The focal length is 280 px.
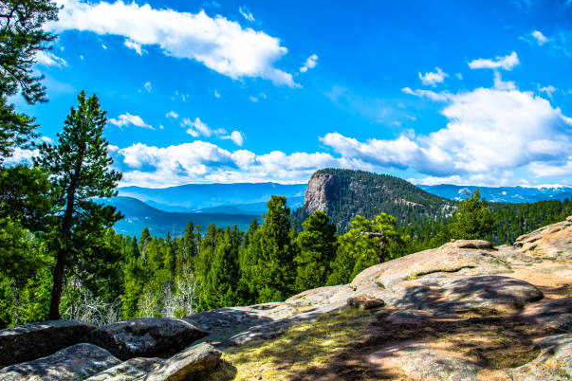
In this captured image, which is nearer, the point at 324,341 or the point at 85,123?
the point at 324,341

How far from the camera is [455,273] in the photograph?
42.7 feet

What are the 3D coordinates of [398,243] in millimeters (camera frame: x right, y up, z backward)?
(12653, -5911, -30833)

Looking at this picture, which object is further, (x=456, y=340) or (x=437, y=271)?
(x=437, y=271)

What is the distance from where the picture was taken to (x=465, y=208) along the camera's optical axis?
41.0 m

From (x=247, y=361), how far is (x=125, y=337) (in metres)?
6.73

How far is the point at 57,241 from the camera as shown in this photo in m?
14.8

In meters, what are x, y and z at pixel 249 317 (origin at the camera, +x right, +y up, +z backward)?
(-1.95, -6.77, -14.66)

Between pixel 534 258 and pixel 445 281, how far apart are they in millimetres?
6694

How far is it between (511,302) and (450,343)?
320 cm

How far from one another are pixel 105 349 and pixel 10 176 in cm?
747

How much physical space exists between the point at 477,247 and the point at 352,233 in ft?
44.3

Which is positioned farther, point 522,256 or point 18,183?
point 522,256

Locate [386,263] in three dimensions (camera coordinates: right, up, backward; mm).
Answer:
(7282, -5326, -19926)

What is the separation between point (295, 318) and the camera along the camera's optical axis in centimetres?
1126

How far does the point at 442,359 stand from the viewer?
17.5 feet

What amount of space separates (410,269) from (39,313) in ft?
110

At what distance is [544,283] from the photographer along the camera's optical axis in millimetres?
9402

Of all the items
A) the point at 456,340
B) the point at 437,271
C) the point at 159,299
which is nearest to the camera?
the point at 456,340

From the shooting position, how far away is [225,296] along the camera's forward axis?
3076cm

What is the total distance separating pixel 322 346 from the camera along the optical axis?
24.5 feet

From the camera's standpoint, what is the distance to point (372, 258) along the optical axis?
105ft

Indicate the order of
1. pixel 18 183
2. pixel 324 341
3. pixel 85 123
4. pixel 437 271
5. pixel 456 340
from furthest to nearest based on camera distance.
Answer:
pixel 85 123, pixel 437 271, pixel 18 183, pixel 324 341, pixel 456 340
